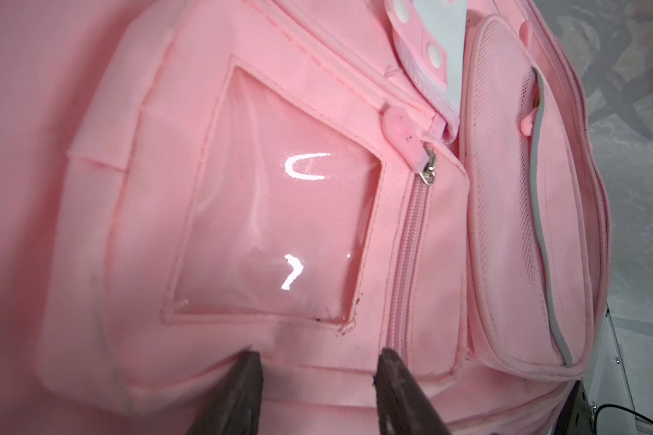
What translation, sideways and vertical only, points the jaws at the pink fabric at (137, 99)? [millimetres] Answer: Shift it 42 millimetres left and 77 millimetres up.
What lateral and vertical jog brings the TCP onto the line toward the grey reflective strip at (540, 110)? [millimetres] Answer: Jog 168 millimetres right and 45 millimetres up.
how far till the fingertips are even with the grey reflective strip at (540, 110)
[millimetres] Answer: I'd say 161 millimetres.
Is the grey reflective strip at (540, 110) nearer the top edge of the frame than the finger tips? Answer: Yes.
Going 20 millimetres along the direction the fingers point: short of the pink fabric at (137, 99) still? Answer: no
